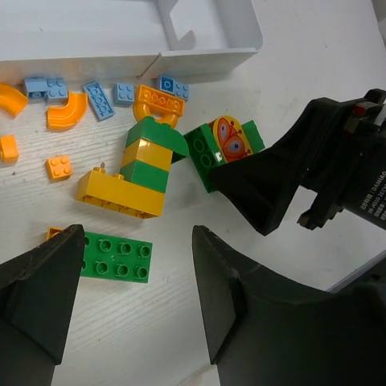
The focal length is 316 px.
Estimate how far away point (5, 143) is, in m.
0.219
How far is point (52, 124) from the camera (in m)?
0.246
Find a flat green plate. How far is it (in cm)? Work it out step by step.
Location: (117, 259)
Edges: (114, 280), (118, 237)
Span in the image = sqrt((118 - 114)**2 + (280 - 237)**2) = 43 px
Actual span ~ 3.1 cm
Depth = focal length * actual span / span in the image = 316 * 3.1 / 43 = 22.8 cm
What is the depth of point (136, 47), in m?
0.294
